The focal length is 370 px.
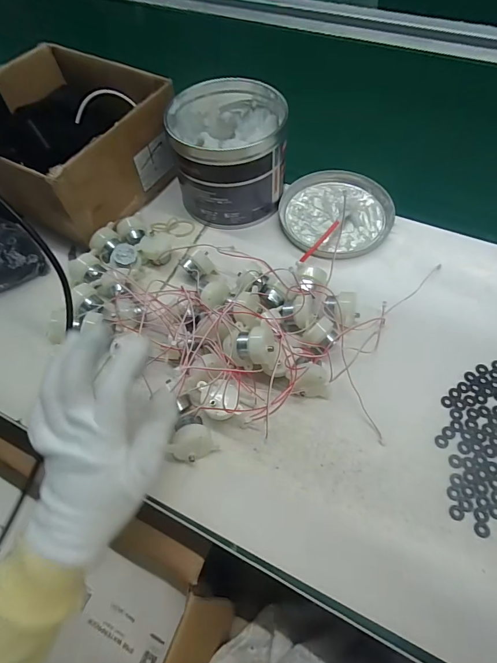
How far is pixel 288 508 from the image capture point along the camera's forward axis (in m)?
0.291

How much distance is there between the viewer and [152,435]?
0.272m

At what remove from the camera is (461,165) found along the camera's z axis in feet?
2.635

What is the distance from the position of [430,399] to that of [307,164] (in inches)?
32.63

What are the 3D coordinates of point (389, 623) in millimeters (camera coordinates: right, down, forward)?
(96, 199, 255)

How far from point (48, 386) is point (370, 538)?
265 millimetres

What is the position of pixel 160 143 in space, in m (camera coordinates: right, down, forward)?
(-0.103, -0.219, 0.436)

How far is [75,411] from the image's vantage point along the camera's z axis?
266 mm

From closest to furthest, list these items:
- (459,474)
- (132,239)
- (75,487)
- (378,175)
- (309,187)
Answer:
(75,487), (459,474), (132,239), (309,187), (378,175)

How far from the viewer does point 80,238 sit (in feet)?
1.342

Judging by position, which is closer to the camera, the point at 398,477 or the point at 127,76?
the point at 398,477

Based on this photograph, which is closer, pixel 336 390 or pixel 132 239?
pixel 336 390

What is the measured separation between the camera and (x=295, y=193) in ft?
1.514

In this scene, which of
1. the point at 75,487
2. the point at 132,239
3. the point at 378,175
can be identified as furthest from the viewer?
the point at 378,175

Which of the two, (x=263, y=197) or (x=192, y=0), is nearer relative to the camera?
(x=263, y=197)

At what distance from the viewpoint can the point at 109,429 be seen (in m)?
0.266

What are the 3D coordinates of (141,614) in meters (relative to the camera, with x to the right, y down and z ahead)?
(-0.108, 0.286, 0.378)

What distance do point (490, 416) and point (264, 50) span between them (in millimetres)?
958

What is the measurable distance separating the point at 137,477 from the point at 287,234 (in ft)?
0.990

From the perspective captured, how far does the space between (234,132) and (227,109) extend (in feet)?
0.085

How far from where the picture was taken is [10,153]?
1.201ft

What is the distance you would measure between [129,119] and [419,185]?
2.374 ft

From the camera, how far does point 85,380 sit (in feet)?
0.885
